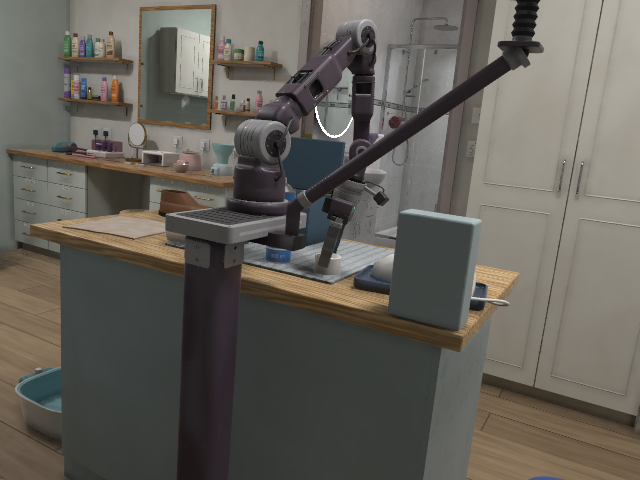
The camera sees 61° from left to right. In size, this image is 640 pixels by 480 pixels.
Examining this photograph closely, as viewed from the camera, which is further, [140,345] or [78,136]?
[78,136]

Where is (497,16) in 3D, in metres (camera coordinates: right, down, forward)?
(0.771, -0.971, 2.357)

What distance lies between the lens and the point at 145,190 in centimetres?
425.8

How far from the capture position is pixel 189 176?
10.956ft

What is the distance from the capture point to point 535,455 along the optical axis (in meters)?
2.09

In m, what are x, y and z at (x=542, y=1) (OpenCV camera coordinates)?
(0.929, -0.996, 2.265)

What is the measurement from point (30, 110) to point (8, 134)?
0.26m

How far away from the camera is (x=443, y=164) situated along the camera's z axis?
3.09 metres

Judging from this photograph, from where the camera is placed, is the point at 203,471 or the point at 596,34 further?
the point at 596,34

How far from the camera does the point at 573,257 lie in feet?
7.66

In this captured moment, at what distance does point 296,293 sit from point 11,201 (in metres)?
3.95

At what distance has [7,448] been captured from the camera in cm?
184.6

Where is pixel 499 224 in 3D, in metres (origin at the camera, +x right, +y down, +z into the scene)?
(0.817, -0.071, 2.470)

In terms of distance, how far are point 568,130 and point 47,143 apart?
12.891ft

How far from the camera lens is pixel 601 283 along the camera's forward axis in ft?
7.54

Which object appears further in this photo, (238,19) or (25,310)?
(238,19)

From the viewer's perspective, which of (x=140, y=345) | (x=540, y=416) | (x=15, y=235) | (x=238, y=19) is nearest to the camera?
(x=140, y=345)

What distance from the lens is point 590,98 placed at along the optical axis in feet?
7.30

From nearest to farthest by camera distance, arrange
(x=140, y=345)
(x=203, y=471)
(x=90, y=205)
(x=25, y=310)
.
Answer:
(x=203, y=471) → (x=140, y=345) → (x=25, y=310) → (x=90, y=205)

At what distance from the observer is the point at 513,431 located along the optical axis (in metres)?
2.25

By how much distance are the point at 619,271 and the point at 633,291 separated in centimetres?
9.7

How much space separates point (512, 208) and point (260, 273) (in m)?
1.57

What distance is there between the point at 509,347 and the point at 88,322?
1.84 m
